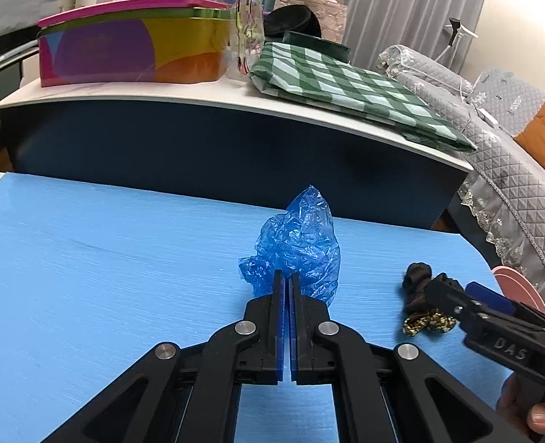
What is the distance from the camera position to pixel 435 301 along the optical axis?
0.154 m

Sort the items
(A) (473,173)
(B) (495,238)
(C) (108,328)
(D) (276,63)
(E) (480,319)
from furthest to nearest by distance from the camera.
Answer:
(A) (473,173) > (B) (495,238) > (D) (276,63) > (C) (108,328) > (E) (480,319)

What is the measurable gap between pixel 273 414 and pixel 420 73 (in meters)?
1.769

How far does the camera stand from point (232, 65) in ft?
0.735

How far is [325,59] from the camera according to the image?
0.372 meters

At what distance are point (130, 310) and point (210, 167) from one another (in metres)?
0.140

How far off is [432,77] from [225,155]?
1.708 m

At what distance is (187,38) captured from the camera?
173 mm

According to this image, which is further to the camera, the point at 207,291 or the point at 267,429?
the point at 207,291

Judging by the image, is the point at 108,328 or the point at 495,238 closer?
the point at 108,328

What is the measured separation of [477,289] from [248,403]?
0.718 feet

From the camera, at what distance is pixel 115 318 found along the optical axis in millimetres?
147

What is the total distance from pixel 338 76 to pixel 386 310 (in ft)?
1.005

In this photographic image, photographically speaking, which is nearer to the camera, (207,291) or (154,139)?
(207,291)

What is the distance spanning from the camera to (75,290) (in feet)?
0.488

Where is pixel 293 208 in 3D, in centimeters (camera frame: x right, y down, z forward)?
(1.2, -0.8, 14.6)

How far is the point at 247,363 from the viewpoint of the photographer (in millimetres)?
69

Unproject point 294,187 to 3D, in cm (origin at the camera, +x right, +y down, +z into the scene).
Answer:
(2.1, -3.2, 24.0)

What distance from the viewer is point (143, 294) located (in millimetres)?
165

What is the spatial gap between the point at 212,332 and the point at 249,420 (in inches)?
2.55

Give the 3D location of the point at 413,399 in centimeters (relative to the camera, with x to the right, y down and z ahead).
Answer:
(3.5, 4.6, 4.6)

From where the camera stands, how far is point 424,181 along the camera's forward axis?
23.3cm

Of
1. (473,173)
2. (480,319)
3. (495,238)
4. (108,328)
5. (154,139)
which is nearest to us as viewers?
(480,319)
